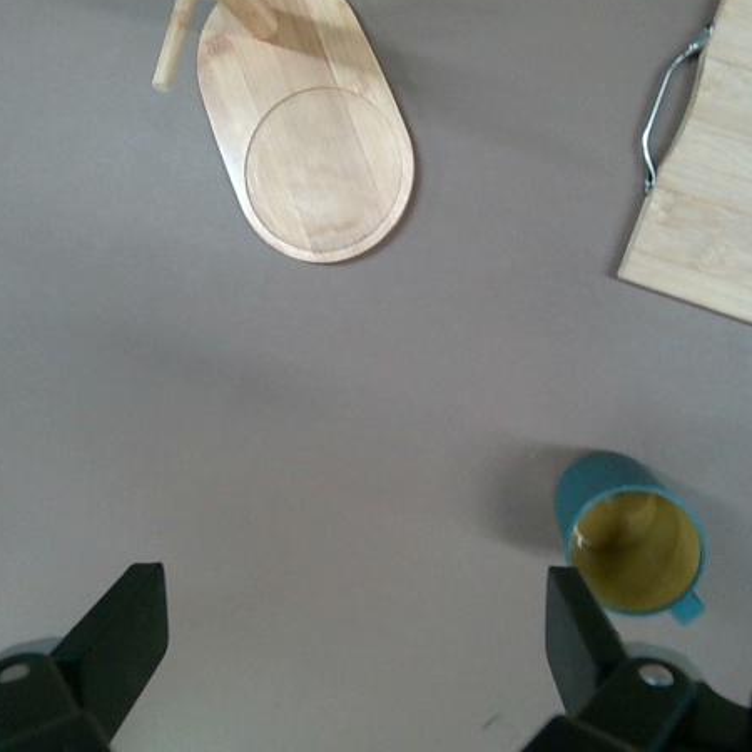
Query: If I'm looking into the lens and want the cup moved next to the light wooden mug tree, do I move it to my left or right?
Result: right
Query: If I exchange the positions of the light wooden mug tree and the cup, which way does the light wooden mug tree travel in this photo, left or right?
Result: right
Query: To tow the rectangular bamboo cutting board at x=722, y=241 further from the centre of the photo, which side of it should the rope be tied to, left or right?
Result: right
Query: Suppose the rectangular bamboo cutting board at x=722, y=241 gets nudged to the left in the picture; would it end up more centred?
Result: yes
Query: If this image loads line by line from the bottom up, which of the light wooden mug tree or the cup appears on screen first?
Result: the cup
